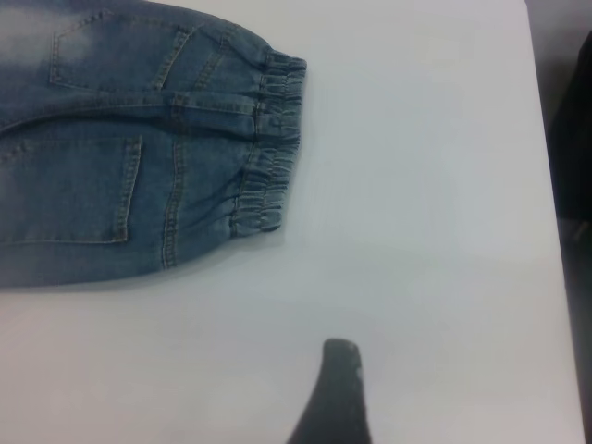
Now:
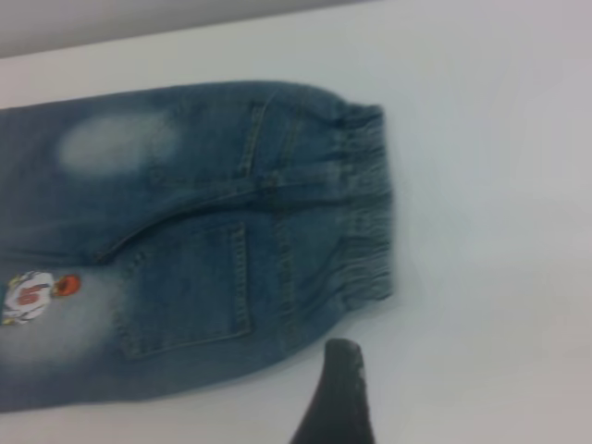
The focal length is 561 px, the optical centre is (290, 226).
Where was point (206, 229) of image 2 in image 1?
[101, 136]
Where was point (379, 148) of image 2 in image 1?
[296, 97]
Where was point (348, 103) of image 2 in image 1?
[274, 50]
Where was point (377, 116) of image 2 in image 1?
[301, 68]
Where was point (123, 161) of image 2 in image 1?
[24, 52]
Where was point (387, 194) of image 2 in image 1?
[294, 139]
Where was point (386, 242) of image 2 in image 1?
[283, 182]
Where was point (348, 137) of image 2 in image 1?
[268, 81]
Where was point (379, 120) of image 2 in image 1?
[301, 73]
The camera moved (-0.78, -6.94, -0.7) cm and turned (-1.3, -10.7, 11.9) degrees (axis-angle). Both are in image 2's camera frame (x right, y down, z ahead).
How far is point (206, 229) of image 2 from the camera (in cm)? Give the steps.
Match in image 1: (101, 136)
Lens distortion: small
Corrected for the turn = (101, 136) rotated by (1.3, 10.7, -11.9) degrees = (196, 156)
Shift in y = 156 - 229 = -73 px
Pixels from centre = 156 - 226 = -70 px
Depth = (focal length * move down - pixels from centre * move ahead) / shift = (561 * (-6.94) - (-70) * (-0.7)) / (-73) = (-3893.34 - 49) / (-73) = -3942.34 / (-73) = 54.0 cm
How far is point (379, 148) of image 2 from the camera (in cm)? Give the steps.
Match in image 1: (296, 97)
Lens distortion: small
Corrected for the turn = (296, 97) rotated by (1.3, 10.7, -11.9) degrees = (373, 72)
Shift in y = 72 - 148 = -76 px
Pixels from centre = 72 - 226 = -154 px
Depth = (focal length * move down - pixels from centre * move ahead) / shift = (561 * (-6.94) - (-154) * (-0.7)) / (-76) = (-3893.34 - 107.8) / (-76) = -4001.14 / (-76) = 52.6 cm
